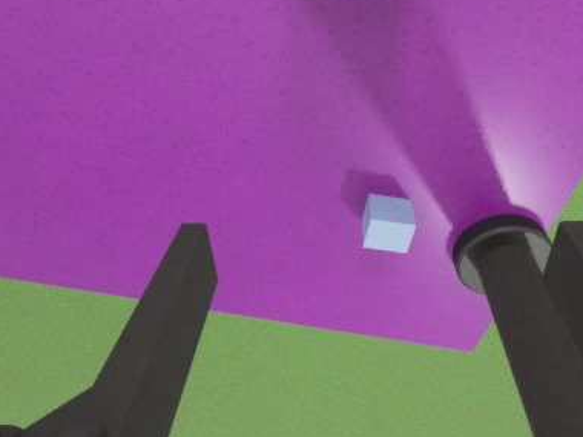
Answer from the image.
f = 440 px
Of the two candidates, the block at x=387, y=223 and pixel x=517, y=149, the one nearest the TCP is the block at x=387, y=223.
